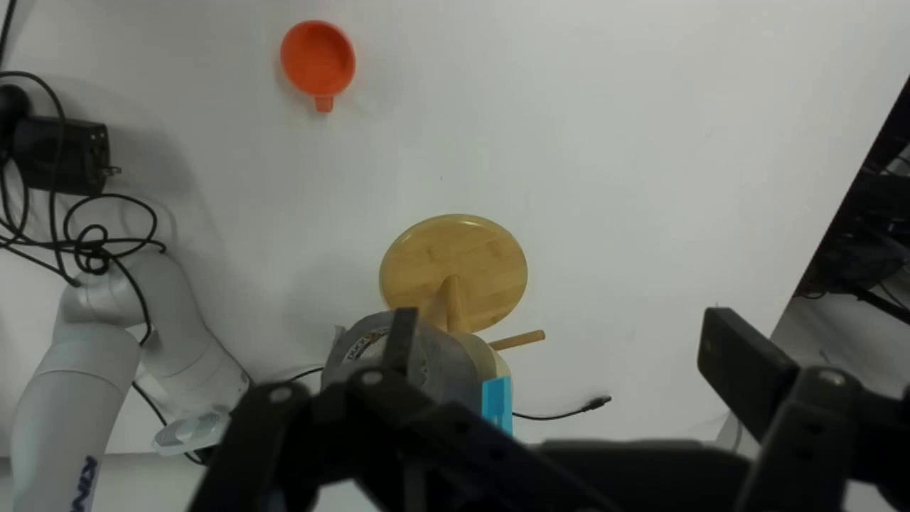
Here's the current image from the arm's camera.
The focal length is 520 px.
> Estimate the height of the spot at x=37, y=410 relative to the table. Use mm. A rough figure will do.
The spot at x=37, y=410 is 185 millimetres above the table.
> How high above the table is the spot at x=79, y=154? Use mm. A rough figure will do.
The spot at x=79, y=154 is 28 millimetres above the table.
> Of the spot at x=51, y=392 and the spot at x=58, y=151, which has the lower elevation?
Of the spot at x=51, y=392 and the spot at x=58, y=151, the spot at x=58, y=151 is lower.
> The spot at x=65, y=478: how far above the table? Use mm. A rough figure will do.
The spot at x=65, y=478 is 233 millimetres above the table.
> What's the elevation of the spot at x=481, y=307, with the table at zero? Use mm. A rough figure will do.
Relative to the table, the height of the spot at x=481, y=307 is 16 millimetres.
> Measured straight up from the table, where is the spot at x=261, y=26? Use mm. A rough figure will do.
Relative to the table, the height of the spot at x=261, y=26 is 0 millimetres.
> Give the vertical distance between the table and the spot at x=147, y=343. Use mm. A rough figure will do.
The spot at x=147, y=343 is 57 millimetres above the table.
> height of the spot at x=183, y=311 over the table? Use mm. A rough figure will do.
Relative to the table, the height of the spot at x=183, y=311 is 27 millimetres.
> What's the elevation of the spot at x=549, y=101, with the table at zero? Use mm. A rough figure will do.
Measured up from the table, the spot at x=549, y=101 is at 0 millimetres.
